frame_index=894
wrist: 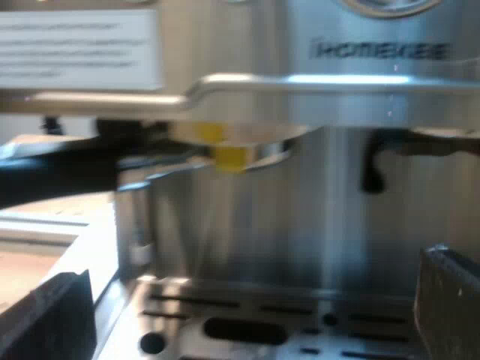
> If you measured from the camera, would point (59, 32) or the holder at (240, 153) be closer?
point (59, 32)
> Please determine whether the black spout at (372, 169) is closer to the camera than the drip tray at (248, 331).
yes
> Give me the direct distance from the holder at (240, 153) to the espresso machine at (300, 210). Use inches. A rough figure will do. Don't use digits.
four inches
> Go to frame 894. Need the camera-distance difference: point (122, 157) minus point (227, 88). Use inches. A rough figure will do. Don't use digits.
three inches
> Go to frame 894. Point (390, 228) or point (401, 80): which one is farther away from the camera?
point (390, 228)
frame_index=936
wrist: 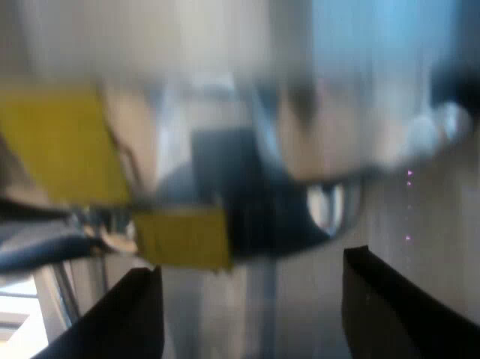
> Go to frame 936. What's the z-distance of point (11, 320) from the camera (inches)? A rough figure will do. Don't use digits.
thirteen inches
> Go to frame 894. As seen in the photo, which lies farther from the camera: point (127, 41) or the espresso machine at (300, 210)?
the espresso machine at (300, 210)
